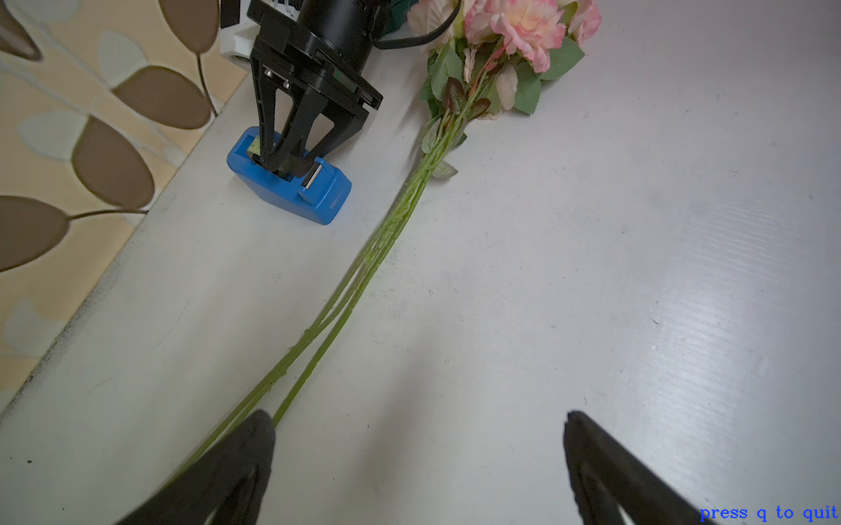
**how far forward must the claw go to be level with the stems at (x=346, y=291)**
Roughly 16.5 centimeters.

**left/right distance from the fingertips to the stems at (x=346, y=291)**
I'd say 6.5 centimeters left.

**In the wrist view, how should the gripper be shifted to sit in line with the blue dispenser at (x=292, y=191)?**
12.1 centimeters left and 1.8 centimeters up should do it.

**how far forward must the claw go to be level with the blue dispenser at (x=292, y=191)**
21.7 centimeters.

